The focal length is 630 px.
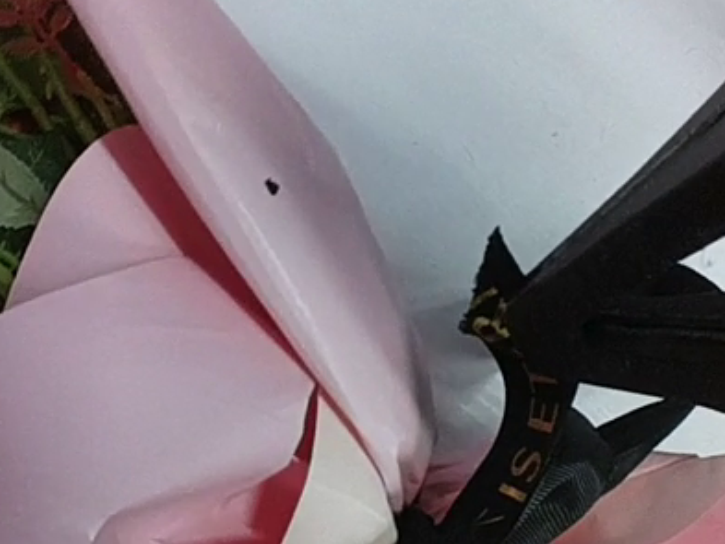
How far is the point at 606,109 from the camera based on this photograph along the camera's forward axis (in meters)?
0.264

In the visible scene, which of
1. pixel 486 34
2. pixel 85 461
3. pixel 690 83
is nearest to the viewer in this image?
pixel 85 461

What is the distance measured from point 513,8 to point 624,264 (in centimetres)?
22.0

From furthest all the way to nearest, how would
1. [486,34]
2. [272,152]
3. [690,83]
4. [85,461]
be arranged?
[690,83], [486,34], [272,152], [85,461]

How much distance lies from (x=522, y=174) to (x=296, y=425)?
166 millimetres

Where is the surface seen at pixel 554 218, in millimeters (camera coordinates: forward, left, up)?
(235, -74, 21)

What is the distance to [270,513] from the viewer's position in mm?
102

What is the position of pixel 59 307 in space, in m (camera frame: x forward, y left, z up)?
(0.097, 0.051, -0.005)

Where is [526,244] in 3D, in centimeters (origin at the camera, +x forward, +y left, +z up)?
(22.8, -6.1, 1.1)

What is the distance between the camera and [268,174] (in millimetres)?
113

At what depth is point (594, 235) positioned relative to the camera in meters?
0.094

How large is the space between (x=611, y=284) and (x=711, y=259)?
0.673 ft

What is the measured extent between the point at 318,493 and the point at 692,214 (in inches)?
3.00

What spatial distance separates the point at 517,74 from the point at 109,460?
0.225 metres

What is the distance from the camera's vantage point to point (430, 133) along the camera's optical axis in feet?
0.759

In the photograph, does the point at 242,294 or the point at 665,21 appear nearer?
the point at 242,294

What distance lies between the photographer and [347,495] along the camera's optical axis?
0.110 m

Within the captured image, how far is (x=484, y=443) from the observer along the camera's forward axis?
0.651 ft

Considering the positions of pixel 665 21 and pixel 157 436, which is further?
pixel 665 21

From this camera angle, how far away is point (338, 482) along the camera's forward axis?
109 mm

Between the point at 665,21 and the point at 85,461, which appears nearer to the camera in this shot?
the point at 85,461

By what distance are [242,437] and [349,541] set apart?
2.9 centimetres

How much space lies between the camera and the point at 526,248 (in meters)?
0.227
